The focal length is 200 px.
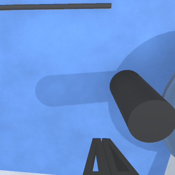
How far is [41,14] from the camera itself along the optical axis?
0.202 meters

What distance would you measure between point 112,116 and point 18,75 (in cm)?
12.0

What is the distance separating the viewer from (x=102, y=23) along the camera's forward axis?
210 mm

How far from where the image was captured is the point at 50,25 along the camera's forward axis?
0.679 feet

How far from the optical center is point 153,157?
0.895 feet

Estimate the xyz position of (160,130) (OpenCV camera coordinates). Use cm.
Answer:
(5.5, 3.2, 16.1)

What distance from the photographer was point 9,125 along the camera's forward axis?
0.800ft

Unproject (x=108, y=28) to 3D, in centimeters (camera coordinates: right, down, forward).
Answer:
(2.2, -6.1, 21.2)

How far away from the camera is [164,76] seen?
0.769 feet

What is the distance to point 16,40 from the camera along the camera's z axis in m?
0.209

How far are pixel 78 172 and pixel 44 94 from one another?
4.78 inches

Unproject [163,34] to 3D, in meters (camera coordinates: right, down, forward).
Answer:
(0.078, -0.055, 0.218)

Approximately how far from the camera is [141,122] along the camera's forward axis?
15.7 centimetres

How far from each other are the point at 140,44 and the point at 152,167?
16.5 cm

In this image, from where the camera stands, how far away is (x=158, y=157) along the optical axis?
0.895 feet

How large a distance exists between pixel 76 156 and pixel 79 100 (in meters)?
0.080
